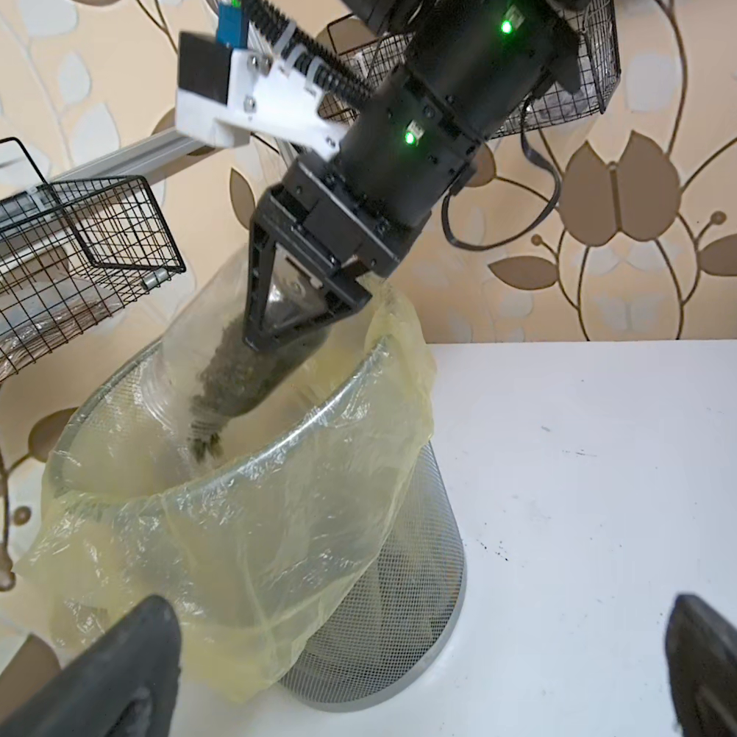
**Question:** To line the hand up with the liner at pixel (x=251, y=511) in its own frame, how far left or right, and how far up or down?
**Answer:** Go 3.5 in to the left and 4.1 in down.

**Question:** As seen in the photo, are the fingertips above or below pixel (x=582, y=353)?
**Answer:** In the photo, the fingertips are below pixel (x=582, y=353).

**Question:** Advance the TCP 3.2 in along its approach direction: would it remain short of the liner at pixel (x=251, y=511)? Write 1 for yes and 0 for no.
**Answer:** 1

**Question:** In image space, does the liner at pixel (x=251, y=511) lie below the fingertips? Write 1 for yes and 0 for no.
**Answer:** 0.

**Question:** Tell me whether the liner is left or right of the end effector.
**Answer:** Pretty sure it's left.

